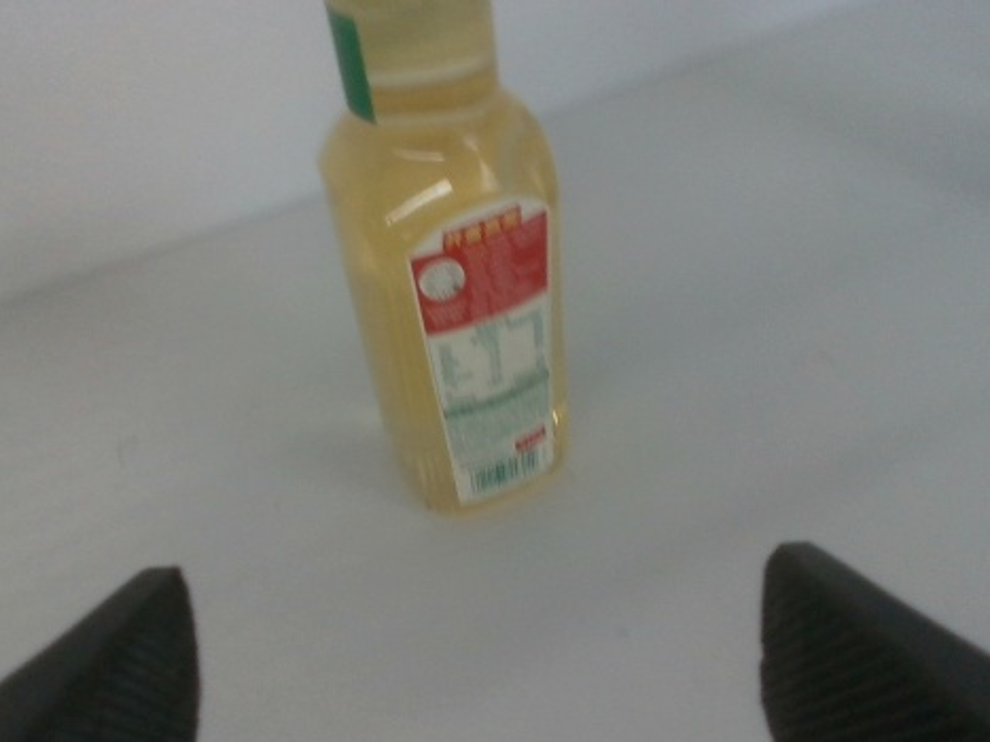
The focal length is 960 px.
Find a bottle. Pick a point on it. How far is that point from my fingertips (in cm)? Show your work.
Where the fingertips would meet: at (485, 632), depth: about 11.9 cm
Bottle: at (437, 160), depth: about 24.7 cm
Ahead = object depth - fingertip depth = 24.7 - 11.9 = 12.8 cm
Right of the fingertips: about -0.8 cm
Down from the fingertips: about -8.8 cm
Total distance = sqrt(ahead^2 + right^2 + down^2) = sqrt(12.8^2 + (-0.8)^2 + (-8.8)^2) = 15.6 cm
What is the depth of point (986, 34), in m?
0.521
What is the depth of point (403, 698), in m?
0.292
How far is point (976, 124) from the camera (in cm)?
46.4
